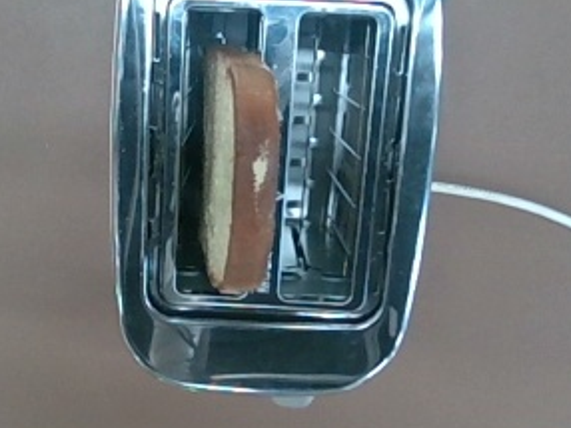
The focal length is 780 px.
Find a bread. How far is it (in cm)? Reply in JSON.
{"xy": [240, 89], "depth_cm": 31.3}
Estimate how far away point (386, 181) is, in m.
0.38
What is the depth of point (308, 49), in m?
0.36
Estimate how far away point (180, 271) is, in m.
0.39
